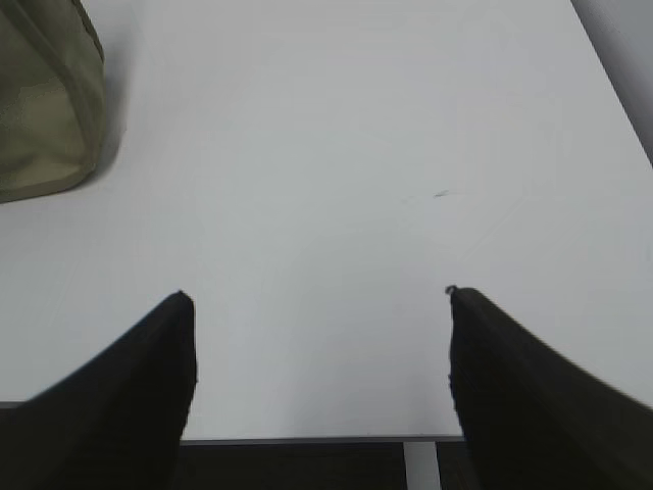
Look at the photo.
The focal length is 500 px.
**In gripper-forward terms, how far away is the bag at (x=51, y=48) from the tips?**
27.2 cm

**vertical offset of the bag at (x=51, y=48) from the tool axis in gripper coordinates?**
Up by 4.1 cm

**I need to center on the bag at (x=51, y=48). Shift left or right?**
Left

